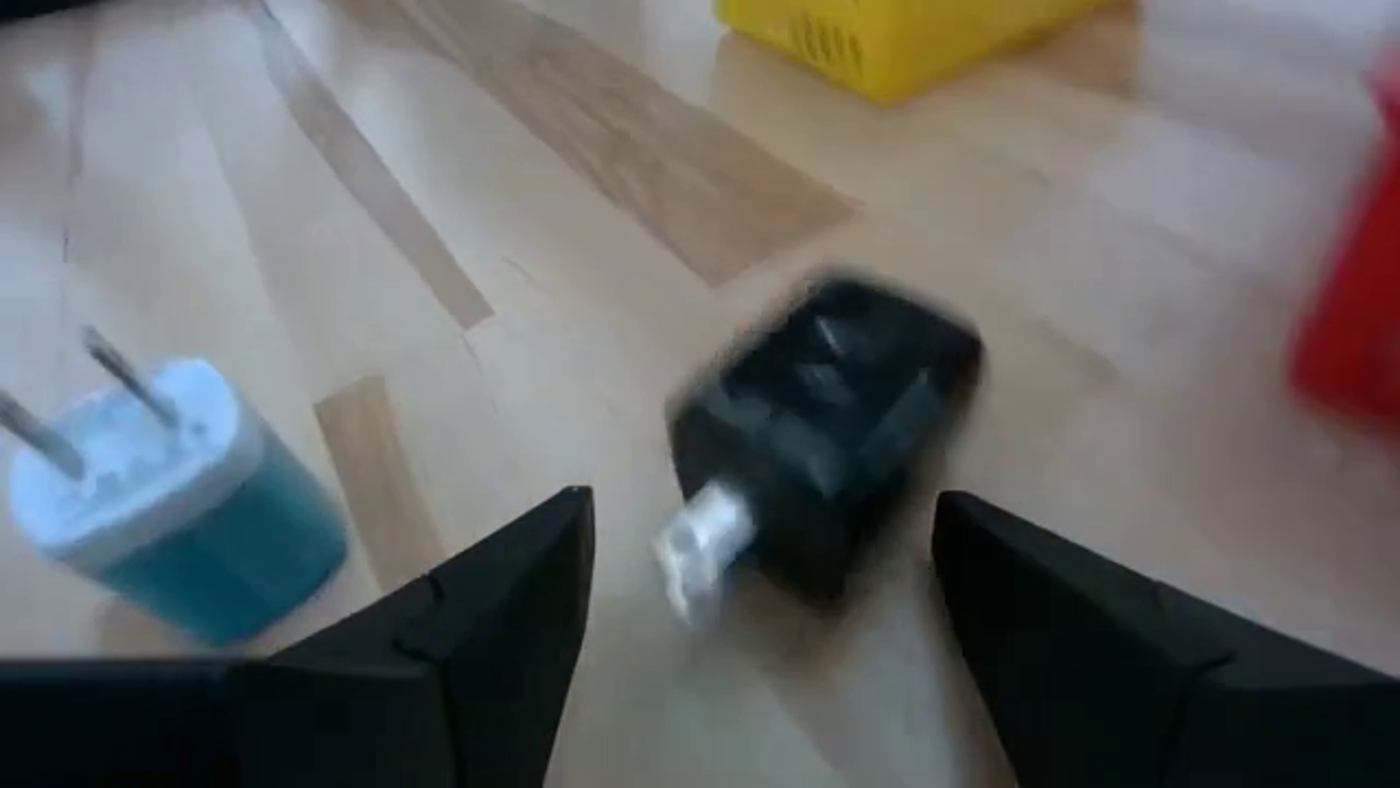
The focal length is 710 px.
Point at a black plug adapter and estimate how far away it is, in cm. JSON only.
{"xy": [821, 427], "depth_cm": 9.0}
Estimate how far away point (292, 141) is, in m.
0.238
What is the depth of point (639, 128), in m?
0.216
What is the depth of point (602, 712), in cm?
10.2
